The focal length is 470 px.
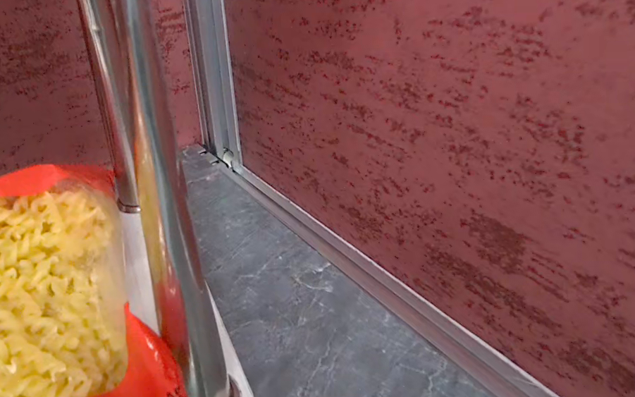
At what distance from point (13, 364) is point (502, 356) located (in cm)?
31.3

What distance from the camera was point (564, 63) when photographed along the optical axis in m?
0.259

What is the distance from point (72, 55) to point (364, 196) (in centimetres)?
30.5

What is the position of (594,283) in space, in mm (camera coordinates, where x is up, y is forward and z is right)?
(-42, 289, 139)

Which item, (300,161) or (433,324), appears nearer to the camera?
(433,324)

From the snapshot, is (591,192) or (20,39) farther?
(20,39)

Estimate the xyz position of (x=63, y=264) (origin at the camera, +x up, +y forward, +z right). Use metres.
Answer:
(-0.026, 0.181, -0.107)

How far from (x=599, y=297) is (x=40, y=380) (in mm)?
276

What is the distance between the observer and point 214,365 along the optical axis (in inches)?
6.53

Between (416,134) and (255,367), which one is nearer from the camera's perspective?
(255,367)

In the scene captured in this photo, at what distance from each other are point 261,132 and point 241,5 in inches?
4.87

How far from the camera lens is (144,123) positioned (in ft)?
0.372

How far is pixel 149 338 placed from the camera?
0.137m

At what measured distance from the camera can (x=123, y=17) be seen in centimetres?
10.0

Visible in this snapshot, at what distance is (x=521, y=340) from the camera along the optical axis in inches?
13.42

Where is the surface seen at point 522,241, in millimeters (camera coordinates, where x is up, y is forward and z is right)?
(-24, 313, 114)

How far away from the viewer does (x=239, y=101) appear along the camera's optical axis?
52.8 centimetres

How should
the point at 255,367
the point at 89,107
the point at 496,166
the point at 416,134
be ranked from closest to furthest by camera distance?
the point at 255,367, the point at 496,166, the point at 416,134, the point at 89,107

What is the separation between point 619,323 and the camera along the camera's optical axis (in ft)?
0.940

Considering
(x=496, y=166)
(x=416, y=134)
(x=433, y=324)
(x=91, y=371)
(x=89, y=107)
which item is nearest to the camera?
(x=91, y=371)

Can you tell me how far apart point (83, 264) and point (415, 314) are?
0.260 m

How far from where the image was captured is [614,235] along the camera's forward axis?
27.2cm

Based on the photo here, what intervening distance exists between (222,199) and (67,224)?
23.5 centimetres
